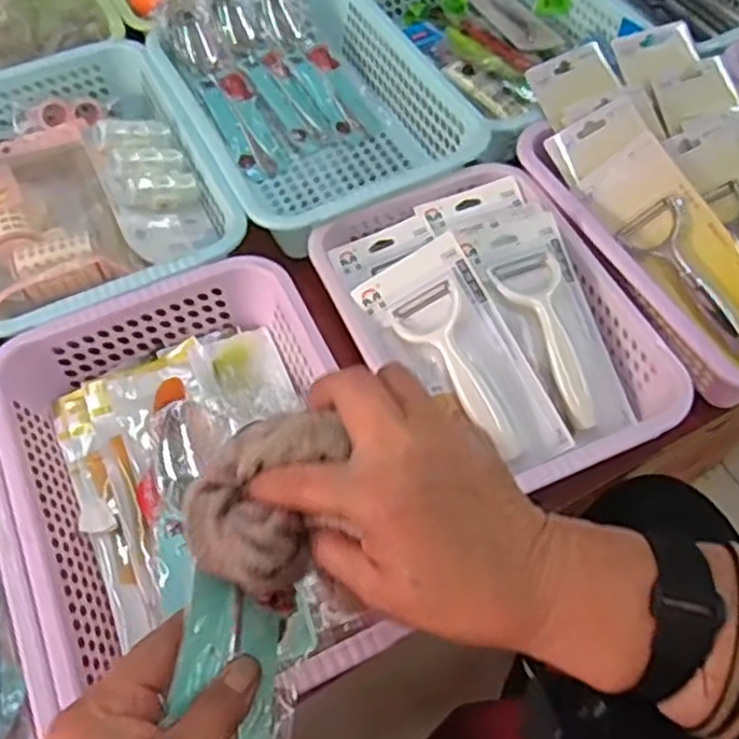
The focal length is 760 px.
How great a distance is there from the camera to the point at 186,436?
552 mm

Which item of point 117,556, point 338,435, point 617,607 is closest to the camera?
point 617,607

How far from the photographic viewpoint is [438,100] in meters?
0.766

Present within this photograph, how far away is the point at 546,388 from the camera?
2.006ft

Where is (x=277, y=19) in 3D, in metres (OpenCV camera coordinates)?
(-0.101, -0.383, 0.834)

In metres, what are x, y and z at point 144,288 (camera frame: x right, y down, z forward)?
(-0.190, -0.069, 0.645)

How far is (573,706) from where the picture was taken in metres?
0.320

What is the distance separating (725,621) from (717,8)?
883mm

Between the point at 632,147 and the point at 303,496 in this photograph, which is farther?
the point at 632,147

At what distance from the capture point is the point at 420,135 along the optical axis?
0.805 m

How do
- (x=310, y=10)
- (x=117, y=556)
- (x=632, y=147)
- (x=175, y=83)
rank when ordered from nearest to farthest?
(x=117, y=556) < (x=632, y=147) < (x=175, y=83) < (x=310, y=10)

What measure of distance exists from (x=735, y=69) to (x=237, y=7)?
52.5 centimetres

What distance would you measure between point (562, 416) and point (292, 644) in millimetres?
270

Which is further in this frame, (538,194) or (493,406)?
(538,194)

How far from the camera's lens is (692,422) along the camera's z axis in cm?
65.3

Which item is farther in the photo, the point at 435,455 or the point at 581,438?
the point at 581,438

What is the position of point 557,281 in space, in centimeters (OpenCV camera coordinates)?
(15.5, -7.2, 62.6)

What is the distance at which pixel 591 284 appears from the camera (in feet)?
2.125

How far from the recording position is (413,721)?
920 mm

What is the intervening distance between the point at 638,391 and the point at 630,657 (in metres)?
0.350

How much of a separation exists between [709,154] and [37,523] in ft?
2.041

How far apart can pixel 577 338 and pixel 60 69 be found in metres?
0.609

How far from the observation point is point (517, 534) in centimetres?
32.2
